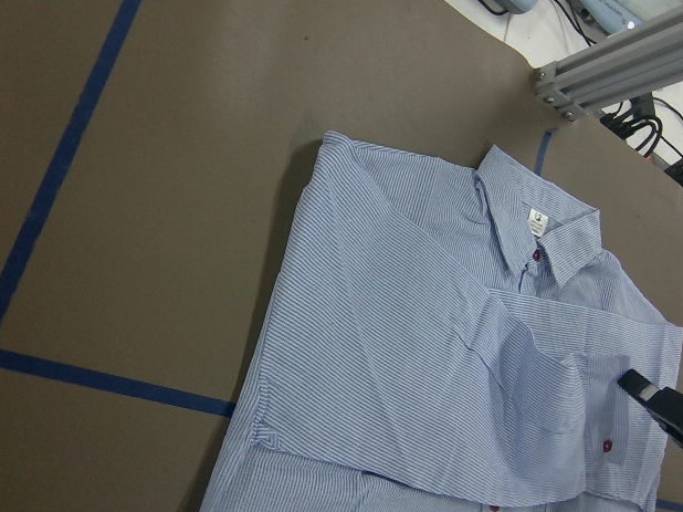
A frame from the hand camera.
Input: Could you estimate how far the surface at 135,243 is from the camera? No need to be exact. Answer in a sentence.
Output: The distance between the lens and the surface at 135,243 is 13 inches.
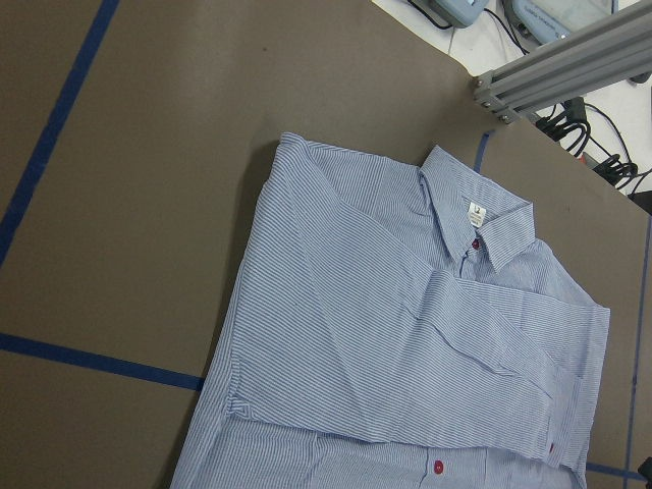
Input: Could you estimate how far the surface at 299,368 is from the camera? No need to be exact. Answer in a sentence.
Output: The distance between the lens and the surface at 299,368 is 16 inches.
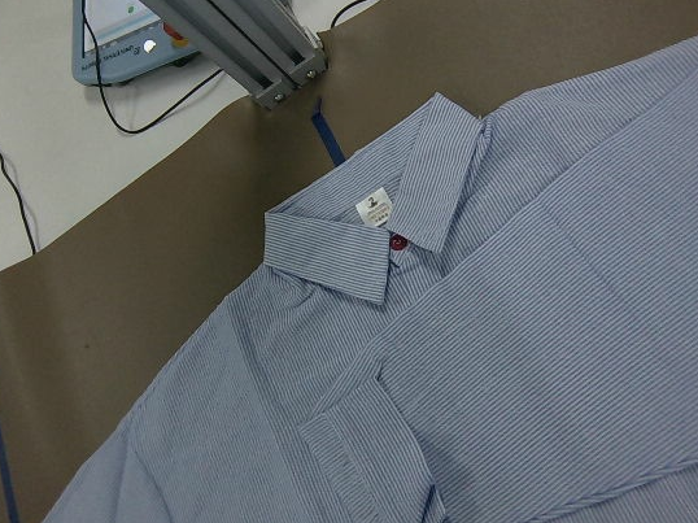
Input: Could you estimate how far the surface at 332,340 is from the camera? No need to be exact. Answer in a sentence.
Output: The distance between the lens and the surface at 332,340 is 17 inches.
